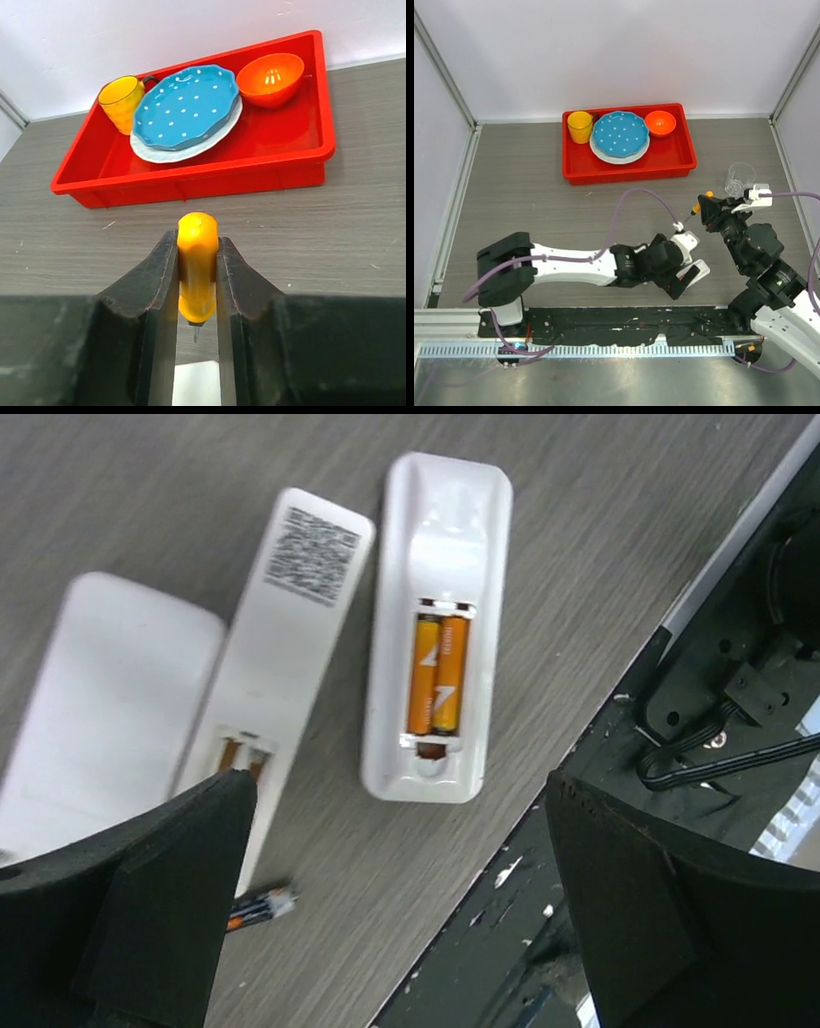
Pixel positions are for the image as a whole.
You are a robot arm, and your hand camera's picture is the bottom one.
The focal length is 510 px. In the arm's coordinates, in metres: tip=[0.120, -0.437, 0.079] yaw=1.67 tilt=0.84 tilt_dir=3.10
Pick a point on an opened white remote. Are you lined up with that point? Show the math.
Opened white remote: pixel (442, 555)
Going straight down, the gripper lands at: (383, 766)
Gap right in the image: about 0.022 m
Gap up in the image: about 0.078 m
Image right, in the arm's axes = (cos(yaw), sin(yaw)) = (cos(1.67), sin(1.67)) = (-0.099, 0.995)
Image up, in the arm's axes = (-sin(yaw), cos(yaw)) = (-0.995, -0.099)
Move = gap right * image right + gap up * image up = 0.022 * (-0.099, 0.995) + 0.078 * (-0.995, -0.099) = (-0.080, 0.014) m
Target = tip + move = (0.120, -0.437) + (-0.080, 0.014) = (0.040, -0.423) m
Distance to move = sqrt((-0.080)^2 + 0.014^2) = 0.081 m
Lined up (within 0.02 m)? 0.081 >= 0.02, so no
